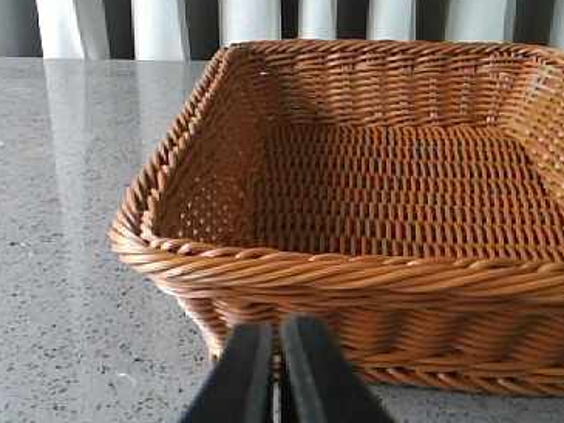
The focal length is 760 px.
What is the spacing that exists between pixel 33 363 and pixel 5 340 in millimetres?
23

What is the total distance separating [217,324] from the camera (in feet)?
0.954

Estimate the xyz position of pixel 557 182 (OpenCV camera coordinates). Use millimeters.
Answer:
(158, -17, 435)

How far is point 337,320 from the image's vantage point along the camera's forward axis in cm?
27.0

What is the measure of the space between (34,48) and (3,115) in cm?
22.8

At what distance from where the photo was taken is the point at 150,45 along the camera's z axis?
765 mm

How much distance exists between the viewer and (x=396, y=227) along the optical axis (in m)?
0.401

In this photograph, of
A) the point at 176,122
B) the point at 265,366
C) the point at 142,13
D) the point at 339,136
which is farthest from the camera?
the point at 142,13

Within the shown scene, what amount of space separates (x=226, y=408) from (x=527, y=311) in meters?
0.191

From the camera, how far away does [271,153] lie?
0.492 meters

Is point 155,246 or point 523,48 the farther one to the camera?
point 523,48

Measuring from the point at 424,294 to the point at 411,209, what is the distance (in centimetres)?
17.4

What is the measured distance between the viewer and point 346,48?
53.6cm

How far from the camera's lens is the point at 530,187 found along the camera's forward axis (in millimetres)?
447

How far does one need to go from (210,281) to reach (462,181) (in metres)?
0.238

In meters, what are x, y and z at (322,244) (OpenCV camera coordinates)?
(0.020, 0.017, 0.383)

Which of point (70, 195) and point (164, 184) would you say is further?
point (70, 195)

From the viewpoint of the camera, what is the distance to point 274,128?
53.4 cm

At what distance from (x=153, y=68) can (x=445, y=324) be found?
52.6 centimetres

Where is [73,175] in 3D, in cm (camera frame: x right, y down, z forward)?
(-13.6, -2.4, 49.4)

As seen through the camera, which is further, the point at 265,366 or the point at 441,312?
the point at 441,312

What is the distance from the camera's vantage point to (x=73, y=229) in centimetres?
42.4

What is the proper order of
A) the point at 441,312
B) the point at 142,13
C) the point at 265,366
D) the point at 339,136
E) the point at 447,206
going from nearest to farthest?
the point at 265,366 < the point at 441,312 < the point at 447,206 < the point at 339,136 < the point at 142,13
